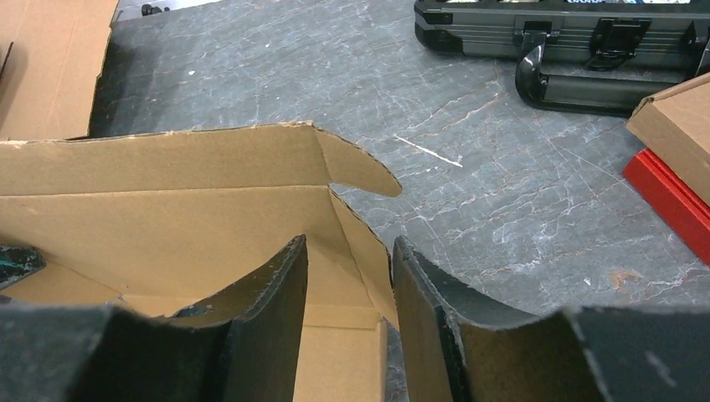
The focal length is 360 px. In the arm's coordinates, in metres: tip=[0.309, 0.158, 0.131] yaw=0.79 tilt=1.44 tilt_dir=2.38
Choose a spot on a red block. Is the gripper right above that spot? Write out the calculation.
Red block: at (679, 205)
Where the gripper would land: (382, 312)
Offset right in the picture: about 0.197 m
Offset up in the picture: about 0.054 m
Picture right, in the arm's axes = (cos(yaw), sin(yaw)) = (cos(0.79), sin(0.79)) = (0.704, 0.710)
Picture up, in the arm's axes = (-sin(yaw), cos(yaw)) = (-0.710, 0.704)
Move = offset right * picture right + offset up * picture up = 0.197 * (0.704, 0.710) + 0.054 * (-0.710, 0.704) = (0.100, 0.178) m
Goal = tip + move = (0.309, 0.158) + (0.100, 0.178) = (0.409, 0.336) m
Length of the move = sqrt(0.100^2 + 0.178^2) = 0.204 m
Lined up (within 0.02 m)? 0.204 >= 0.02, so no
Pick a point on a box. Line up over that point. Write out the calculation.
Box: at (188, 180)
Where the gripper would land: (382, 312)
Offset right in the picture: about -0.059 m
Offset up in the picture: about 0.018 m
Picture right, in the arm's axes = (cos(yaw), sin(yaw)) = (cos(0.79), sin(0.79)) = (0.704, 0.710)
Picture up, in the arm's axes = (-sin(yaw), cos(yaw)) = (-0.710, 0.704)
Move = offset right * picture right + offset up * picture up = -0.059 * (0.704, 0.710) + 0.018 * (-0.710, 0.704) = (-0.054, -0.029) m
Goal = tip + move = (0.309, 0.158) + (-0.054, -0.029) = (0.255, 0.129) m
Length of the move = sqrt((-0.054)^2 + (-0.029)^2) = 0.061 m
Lined up before moving (within 0.02 m)? 0.061 >= 0.02, so no
